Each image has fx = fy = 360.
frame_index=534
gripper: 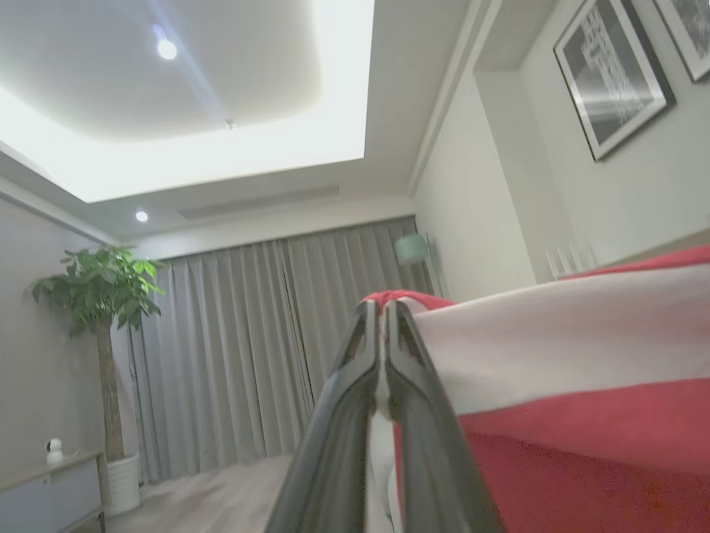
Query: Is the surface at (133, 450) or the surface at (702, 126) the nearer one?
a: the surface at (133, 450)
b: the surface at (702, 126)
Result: b
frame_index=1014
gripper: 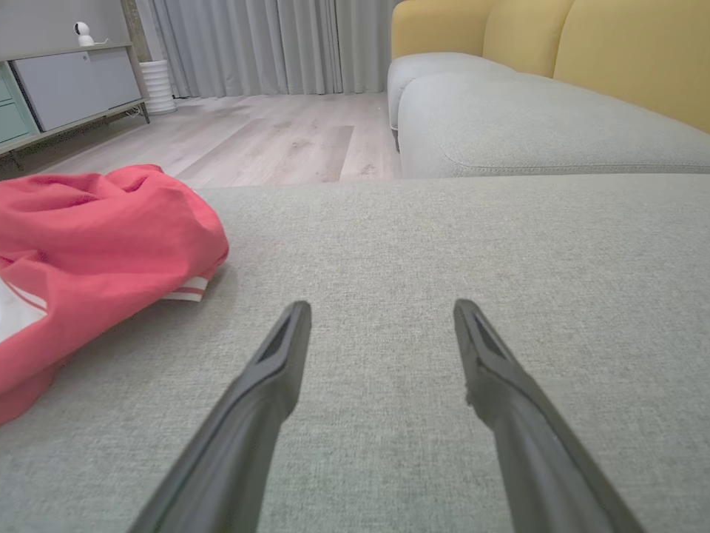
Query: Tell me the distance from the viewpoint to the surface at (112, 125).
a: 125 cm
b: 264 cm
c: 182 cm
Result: b
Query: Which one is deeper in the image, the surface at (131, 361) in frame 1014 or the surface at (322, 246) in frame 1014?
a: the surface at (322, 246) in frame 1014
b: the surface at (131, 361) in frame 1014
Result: a
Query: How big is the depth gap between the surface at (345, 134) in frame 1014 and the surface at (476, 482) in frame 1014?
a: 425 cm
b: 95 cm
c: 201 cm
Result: c
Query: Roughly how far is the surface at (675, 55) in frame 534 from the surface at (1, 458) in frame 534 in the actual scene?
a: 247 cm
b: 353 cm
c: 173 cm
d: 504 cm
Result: b
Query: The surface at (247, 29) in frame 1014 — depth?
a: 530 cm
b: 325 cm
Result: b
